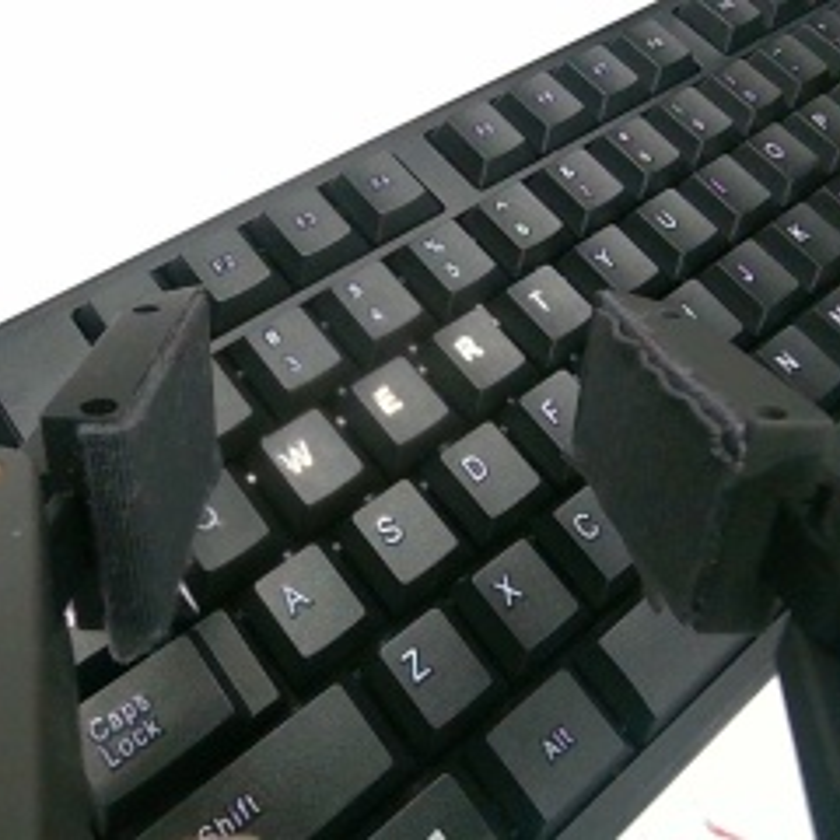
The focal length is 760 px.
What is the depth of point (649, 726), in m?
0.12
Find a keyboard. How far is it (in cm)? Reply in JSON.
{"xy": [421, 680], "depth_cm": 11.4}
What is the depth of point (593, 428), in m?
0.10
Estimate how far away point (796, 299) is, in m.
0.16
